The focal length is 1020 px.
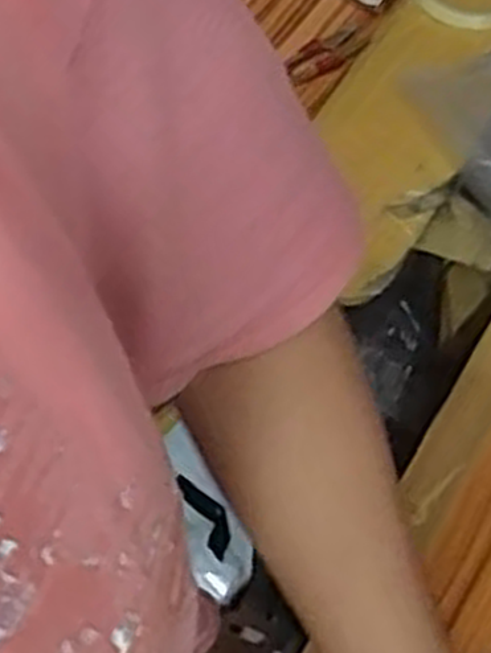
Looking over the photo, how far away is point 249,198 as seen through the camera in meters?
0.31

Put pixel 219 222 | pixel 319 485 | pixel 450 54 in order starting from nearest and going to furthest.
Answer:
pixel 219 222
pixel 319 485
pixel 450 54

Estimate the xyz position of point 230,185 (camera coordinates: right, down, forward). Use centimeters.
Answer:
(-0.4, -4.2, 30.3)

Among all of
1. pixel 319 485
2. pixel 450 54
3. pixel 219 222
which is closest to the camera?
pixel 219 222

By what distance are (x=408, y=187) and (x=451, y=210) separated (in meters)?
0.03

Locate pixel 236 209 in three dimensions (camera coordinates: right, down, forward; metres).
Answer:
(-0.003, -0.036, 0.307)

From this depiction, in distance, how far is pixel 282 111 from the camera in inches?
12.57

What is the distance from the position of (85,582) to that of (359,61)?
0.56 meters

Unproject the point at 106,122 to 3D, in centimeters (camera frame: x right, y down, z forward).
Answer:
(-3.3, -4.8, 23.7)

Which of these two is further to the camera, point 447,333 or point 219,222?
point 447,333

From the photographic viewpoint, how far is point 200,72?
0.890 ft

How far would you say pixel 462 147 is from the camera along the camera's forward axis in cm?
63.3

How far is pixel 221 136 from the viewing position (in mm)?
292

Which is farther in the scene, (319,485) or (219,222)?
(319,485)

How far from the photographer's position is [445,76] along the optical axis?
0.68 meters

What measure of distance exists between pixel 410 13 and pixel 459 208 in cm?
18.4

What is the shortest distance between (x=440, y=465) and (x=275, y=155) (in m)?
0.26

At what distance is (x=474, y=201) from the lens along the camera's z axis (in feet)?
2.03

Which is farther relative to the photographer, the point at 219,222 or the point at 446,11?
the point at 446,11

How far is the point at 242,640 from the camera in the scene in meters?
1.38

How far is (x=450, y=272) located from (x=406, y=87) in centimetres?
13.1

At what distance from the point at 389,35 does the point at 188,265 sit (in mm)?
473

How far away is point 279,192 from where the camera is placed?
0.33m
